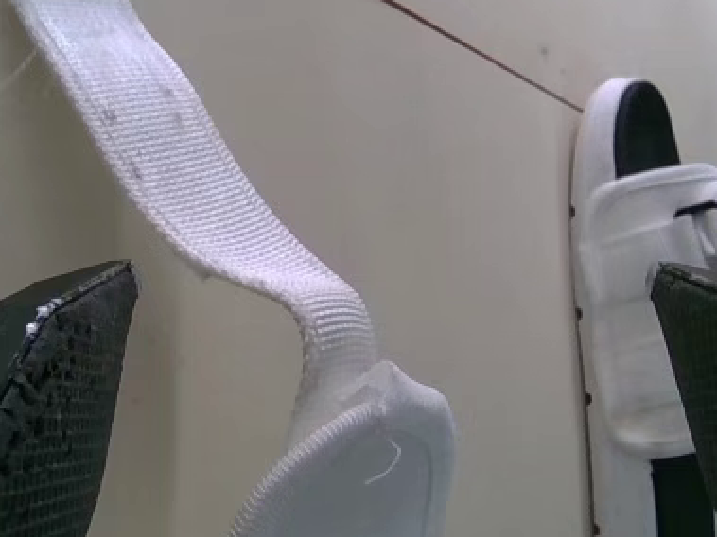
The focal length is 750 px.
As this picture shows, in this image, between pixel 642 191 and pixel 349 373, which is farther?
pixel 642 191

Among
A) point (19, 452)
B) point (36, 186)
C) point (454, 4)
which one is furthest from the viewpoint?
point (454, 4)

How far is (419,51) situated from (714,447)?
15.2cm

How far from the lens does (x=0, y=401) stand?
6.3 cm

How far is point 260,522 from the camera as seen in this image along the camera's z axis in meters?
0.07

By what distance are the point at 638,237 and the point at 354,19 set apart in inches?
5.94

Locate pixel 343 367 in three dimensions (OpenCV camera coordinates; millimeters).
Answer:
(-2, 11, 81)

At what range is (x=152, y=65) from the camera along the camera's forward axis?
117 mm

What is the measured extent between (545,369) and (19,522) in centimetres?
22.8

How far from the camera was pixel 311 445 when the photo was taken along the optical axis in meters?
0.07

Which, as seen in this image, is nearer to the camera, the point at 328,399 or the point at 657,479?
the point at 328,399

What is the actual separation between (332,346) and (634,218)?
23.2 centimetres

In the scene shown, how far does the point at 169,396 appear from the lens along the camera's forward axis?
0.12m

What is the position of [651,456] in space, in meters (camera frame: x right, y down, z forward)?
(0.108, 0.069, 0.281)

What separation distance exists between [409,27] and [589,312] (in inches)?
5.54

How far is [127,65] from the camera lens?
11.4cm

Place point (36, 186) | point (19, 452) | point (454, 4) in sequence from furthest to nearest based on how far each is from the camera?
point (454, 4) > point (36, 186) > point (19, 452)

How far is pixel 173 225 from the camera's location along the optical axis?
10.3 centimetres

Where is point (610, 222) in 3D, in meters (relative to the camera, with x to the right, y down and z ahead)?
(0.096, -0.018, 0.288)

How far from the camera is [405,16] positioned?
0.686ft

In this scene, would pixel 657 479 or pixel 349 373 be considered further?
pixel 657 479

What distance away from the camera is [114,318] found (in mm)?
94
